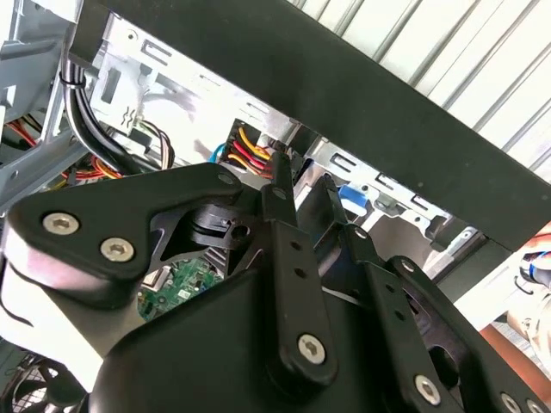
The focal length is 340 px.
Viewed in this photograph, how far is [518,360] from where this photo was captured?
2.180 ft

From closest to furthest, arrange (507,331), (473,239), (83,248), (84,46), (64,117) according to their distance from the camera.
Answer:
(83,248) → (84,46) → (473,239) → (64,117) → (507,331)

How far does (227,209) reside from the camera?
10.7cm

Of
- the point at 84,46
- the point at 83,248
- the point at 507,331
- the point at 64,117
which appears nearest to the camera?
the point at 83,248

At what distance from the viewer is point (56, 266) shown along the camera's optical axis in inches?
2.48

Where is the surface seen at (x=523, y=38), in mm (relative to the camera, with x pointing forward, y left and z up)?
(285, -211, 141)

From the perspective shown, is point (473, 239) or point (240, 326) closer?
point (240, 326)

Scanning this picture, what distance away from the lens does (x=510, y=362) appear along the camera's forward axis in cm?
66.7

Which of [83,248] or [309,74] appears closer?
[83,248]

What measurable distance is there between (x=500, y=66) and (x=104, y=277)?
1.169 feet

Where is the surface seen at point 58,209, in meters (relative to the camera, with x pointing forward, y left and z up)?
(0.070, 0.045, -0.001)

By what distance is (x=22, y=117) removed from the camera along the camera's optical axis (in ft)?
0.886

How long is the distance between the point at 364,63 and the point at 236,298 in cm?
10.3

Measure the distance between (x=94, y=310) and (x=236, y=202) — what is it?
57 mm

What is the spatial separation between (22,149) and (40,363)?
0.223 m

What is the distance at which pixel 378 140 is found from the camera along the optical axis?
145 millimetres

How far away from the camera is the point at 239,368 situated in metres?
0.061

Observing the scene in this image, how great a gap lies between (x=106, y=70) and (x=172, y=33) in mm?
142

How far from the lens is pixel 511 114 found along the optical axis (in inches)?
12.46

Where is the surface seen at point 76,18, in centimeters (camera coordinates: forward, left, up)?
(12.9, 7.6, 7.1)

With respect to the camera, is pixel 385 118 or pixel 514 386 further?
pixel 385 118

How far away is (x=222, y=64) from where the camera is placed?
13.3 centimetres

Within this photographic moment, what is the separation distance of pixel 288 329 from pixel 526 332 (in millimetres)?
786
